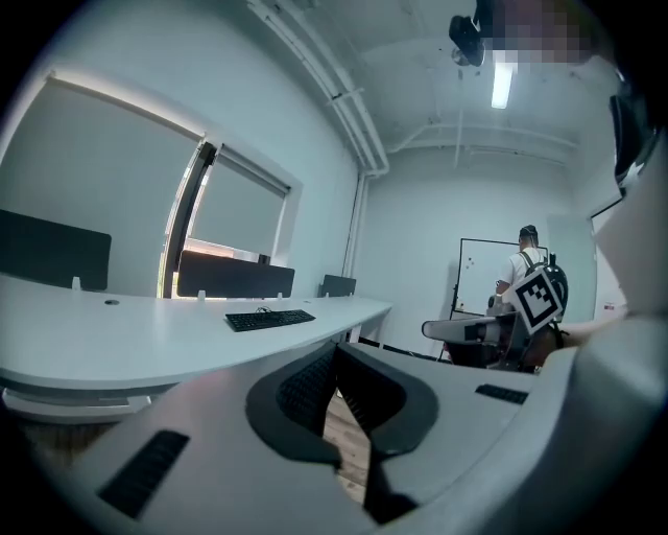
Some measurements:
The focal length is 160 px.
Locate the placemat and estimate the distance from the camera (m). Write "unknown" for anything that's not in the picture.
unknown

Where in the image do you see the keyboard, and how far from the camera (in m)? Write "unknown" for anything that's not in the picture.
<270, 319>, 0.65 metres

